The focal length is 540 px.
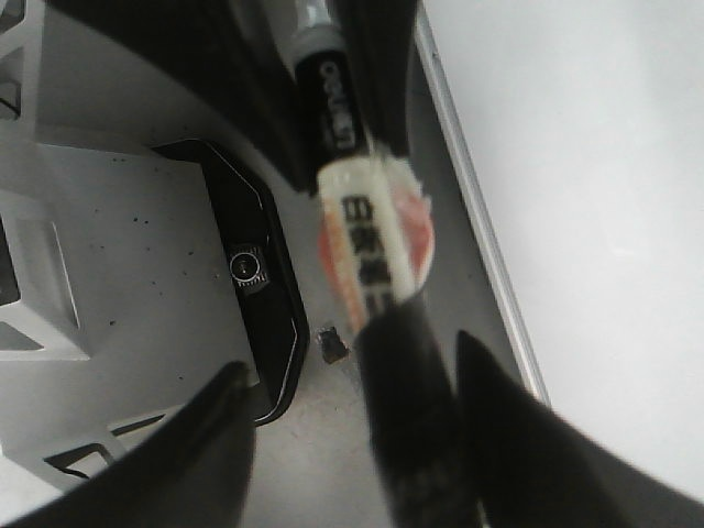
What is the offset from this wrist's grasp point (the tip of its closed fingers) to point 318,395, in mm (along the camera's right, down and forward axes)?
(-64, 260, 983)

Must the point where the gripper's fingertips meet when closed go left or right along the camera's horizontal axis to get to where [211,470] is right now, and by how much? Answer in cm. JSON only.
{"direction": "left", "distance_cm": 2.4}

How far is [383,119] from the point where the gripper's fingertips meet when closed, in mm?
63

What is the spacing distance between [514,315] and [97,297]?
426 millimetres

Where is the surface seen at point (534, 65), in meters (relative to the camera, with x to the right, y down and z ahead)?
(0.122, -0.122, 0.359)

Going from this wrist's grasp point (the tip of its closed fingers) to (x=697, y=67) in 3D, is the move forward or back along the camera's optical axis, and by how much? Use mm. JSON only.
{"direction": "forward", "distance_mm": 165}

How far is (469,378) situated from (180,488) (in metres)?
0.06

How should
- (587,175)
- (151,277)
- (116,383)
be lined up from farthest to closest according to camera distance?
(151,277), (116,383), (587,175)

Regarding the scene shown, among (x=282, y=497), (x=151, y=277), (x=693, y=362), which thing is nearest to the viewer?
(x=693, y=362)

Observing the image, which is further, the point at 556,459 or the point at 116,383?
the point at 116,383

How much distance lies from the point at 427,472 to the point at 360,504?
108.0 cm

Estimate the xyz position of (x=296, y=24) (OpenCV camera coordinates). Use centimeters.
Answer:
(-1.3, -5.6, 13.4)

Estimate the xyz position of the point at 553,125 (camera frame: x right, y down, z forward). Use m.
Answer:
(0.134, -0.082, 0.355)

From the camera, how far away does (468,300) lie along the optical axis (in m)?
1.10

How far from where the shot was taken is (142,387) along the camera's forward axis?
60.7cm

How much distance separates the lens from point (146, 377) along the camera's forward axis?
24.32 inches

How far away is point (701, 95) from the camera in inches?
11.09

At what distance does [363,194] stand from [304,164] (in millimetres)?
21

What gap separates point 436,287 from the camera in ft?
3.60

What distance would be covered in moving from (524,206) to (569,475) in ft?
1.11

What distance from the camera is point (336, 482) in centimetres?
108.9

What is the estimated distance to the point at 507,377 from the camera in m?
0.10

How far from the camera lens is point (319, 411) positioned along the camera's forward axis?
1.10 m

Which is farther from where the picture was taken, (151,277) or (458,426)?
(151,277)

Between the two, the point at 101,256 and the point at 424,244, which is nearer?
the point at 424,244

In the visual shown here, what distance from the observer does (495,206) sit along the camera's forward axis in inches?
16.09

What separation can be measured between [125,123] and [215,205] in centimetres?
27.4
